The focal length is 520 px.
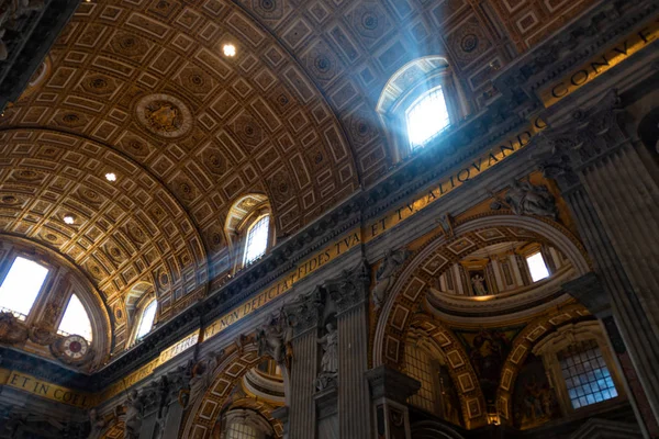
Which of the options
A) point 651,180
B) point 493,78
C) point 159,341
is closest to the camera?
point 651,180

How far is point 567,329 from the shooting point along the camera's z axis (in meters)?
13.7

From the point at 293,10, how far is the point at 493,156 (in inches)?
269

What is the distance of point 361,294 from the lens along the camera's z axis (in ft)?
37.3

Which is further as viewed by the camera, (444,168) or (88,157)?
(88,157)

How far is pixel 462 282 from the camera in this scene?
51.9ft

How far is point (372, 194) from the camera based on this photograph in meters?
12.6

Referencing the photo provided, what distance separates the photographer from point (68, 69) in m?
15.4

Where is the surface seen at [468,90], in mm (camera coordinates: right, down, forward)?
(3199, -2972, 12047)

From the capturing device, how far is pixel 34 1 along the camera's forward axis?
792cm

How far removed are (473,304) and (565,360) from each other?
268 cm

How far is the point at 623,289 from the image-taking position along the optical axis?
7164 mm

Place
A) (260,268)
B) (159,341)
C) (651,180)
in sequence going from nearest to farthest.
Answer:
(651,180)
(260,268)
(159,341)

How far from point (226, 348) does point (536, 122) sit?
10024 mm

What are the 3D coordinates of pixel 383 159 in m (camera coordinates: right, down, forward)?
(1.41, -1.55, 13.58)

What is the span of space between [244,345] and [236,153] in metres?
6.22

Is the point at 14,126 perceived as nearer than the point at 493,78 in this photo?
No

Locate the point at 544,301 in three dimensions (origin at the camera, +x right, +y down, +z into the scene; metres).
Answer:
(5.76, 2.20, 14.04)

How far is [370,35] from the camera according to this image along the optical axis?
531 inches

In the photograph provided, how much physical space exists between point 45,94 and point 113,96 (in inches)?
75.2

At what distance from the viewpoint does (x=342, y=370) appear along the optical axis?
418 inches

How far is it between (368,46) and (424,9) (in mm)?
1766

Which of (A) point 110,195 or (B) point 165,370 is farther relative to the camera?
(A) point 110,195
